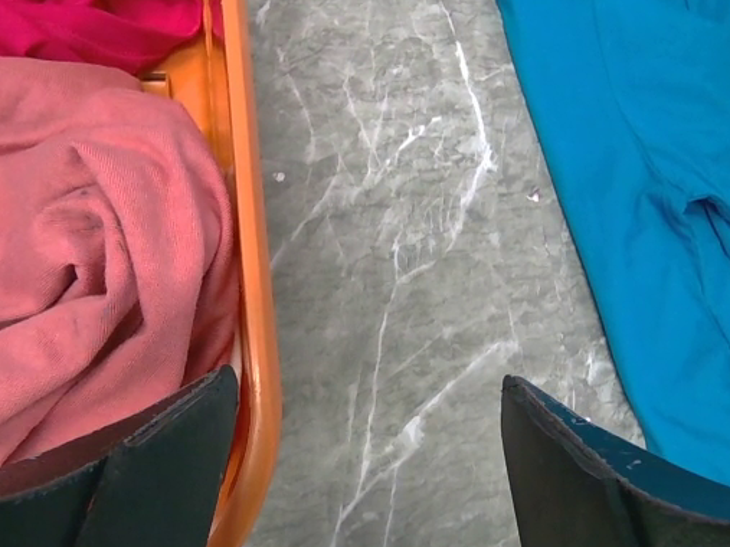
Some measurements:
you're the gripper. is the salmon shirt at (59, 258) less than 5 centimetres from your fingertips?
no

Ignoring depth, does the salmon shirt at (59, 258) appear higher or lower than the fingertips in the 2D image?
higher

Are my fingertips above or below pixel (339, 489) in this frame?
above

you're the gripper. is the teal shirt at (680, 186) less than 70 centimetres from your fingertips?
yes

